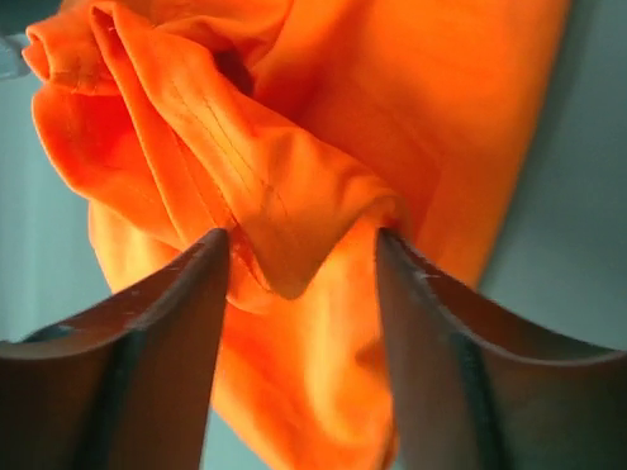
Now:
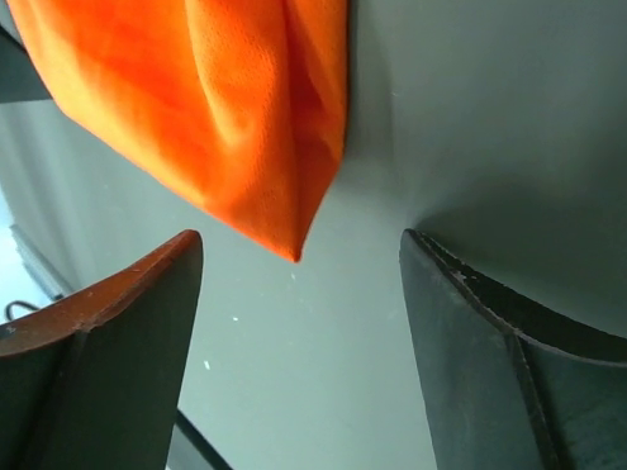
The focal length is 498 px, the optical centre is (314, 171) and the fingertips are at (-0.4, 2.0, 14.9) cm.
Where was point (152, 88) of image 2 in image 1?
[255, 361]
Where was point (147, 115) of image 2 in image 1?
[247, 386]
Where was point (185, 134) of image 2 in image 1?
[279, 412]
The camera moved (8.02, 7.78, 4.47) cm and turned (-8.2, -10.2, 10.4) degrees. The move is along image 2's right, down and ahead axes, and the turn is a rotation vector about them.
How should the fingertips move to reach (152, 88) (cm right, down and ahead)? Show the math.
In image 1: (255, 361)
Lens distortion: small
Without the rotation = (255, 361) rotated by (8.2, 10.2, -10.4) degrees = (372, 283)
Shift in x = 372 - 152 = 220 px
Pixels from centre = 372 - 314 = 58 px
Depth = (focal length * move right - pixels from centre * move ahead) / shift = (498 * 8.02 - 58 * 4.47) / 220 = (3993.96 - 259.26) / 220 = 3734.7 / 220 = 17.0 cm
Right of the camera = (x - centre x) * depth / focal length = (152 - 314) * 17.0 / 498 = -5.5 cm
Down from the camera = (y - centre y) * depth / focal length = (88 - 171) * 17.0 / 498 = -2.8 cm
Offset = (right, down, depth) - fingertips = (-5.5, -2.8, 17.0) - (-0.4, 2.0, 14.9) = (-5.1, -4.8, 2.1) cm
Would the fingertips close on that exact spot? no
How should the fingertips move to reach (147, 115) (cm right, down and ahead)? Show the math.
In image 1: (247, 386)
Lens distortion: small
Without the rotation = (247, 386) rotated by (8.2, 10.2, -10.4) degrees = (368, 306)
Shift in x = 368 - 147 = 221 px
Pixels from centre = 368 - 314 = 54 px
Depth = (focal length * move right - pixels from centre * move ahead) / shift = (498 * 8.02 - 54 * 4.47) / 221 = (3993.96 - 241.38) / 221 = 3752.58 / 221 = 17.0 cm
Right of the camera = (x - centre x) * depth / focal length = (147 - 314) * 17.0 / 498 = -5.7 cm
Down from the camera = (y - centre y) * depth / focal length = (115 - 171) * 17.0 / 498 = -1.9 cm
Offset = (right, down, depth) - fingertips = (-5.7, -1.9, 17.0) - (-0.4, 2.0, 14.9) = (-5.3, -3.9, 2.1) cm
Would the fingertips close on that exact spot? no
